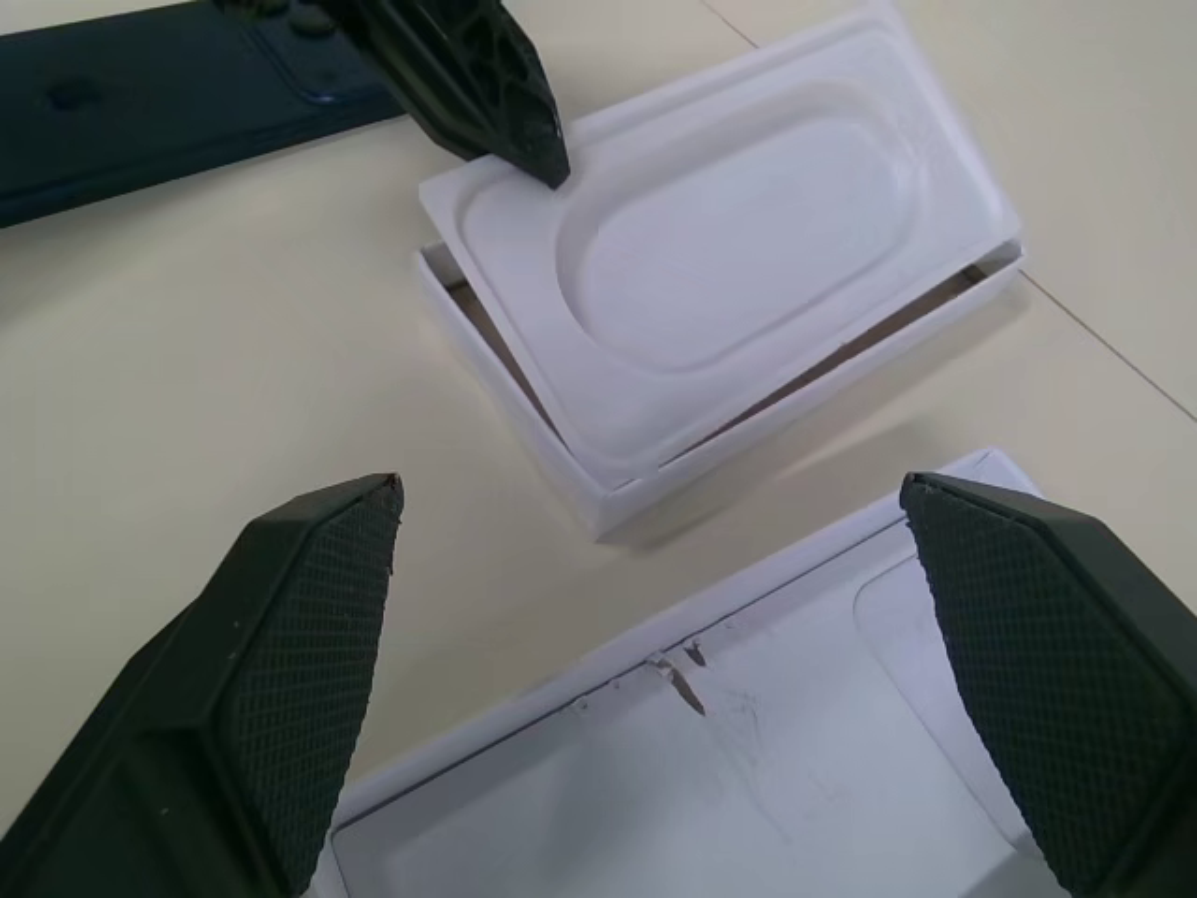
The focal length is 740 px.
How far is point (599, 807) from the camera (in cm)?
13.9
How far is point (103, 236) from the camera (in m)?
0.21
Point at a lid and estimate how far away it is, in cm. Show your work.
Location: (754, 210)
Opposite edges: (651, 94), (811, 366)
Span in pixels = √((811 - 651)² + (366 - 94)²) = 316 px
True span ≈ 8.6 cm
Distance from the camera = focal length · true span / span in pixels = 740 · 8.6 / 316 = 20.1 cm
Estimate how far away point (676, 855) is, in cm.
13.7
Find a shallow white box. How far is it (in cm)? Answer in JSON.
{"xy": [833, 771], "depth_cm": 14.7}
